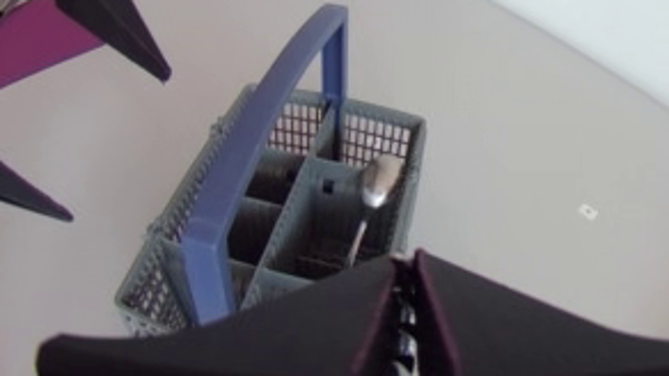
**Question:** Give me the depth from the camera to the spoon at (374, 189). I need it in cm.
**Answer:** Approximately 37 centimetres.

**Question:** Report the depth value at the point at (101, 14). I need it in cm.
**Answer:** Approximately 20 centimetres.

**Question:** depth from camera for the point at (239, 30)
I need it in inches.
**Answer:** Approximately 27 inches.

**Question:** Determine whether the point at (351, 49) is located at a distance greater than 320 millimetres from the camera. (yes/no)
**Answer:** Yes.

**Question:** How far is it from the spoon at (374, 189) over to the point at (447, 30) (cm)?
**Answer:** Approximately 44 centimetres.

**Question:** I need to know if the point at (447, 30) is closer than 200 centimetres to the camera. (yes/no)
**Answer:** Yes.

